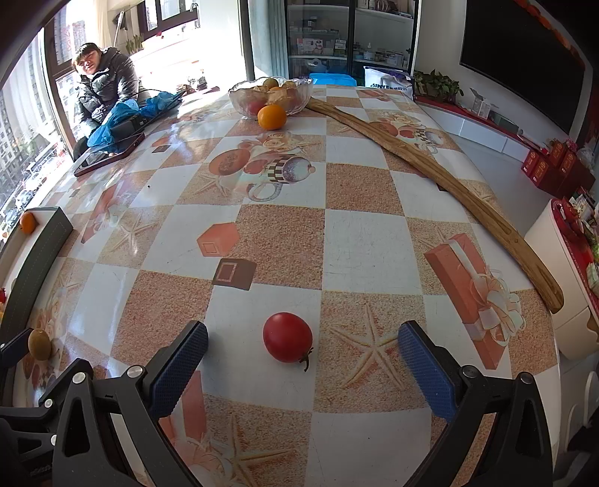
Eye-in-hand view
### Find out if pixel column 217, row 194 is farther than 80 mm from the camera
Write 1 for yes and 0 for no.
1

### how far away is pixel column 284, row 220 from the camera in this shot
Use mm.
159 mm

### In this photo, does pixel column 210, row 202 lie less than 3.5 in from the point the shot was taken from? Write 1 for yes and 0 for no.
0

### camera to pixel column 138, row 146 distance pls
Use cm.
27.0 cm

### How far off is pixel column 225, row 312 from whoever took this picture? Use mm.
120 mm

